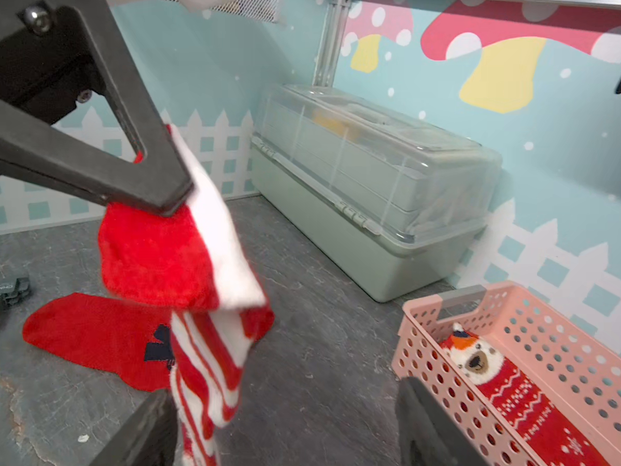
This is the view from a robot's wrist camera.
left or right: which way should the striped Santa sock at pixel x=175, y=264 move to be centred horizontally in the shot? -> right
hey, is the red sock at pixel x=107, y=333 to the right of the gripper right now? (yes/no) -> no
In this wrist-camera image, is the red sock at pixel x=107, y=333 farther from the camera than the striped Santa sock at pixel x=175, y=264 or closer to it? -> farther
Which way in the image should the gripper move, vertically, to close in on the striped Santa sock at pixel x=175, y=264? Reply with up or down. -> up
